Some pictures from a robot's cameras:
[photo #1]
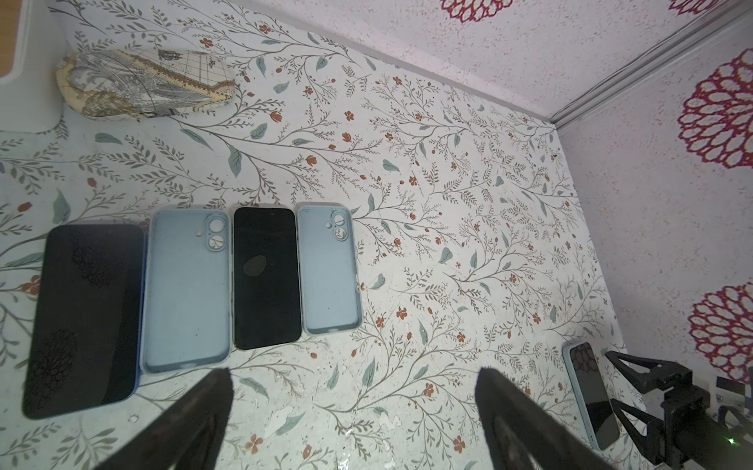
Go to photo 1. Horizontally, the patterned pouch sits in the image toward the left.
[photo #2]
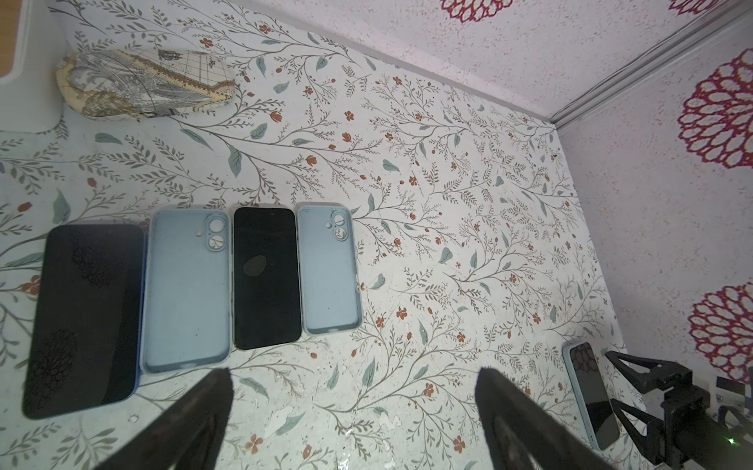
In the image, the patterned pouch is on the left.
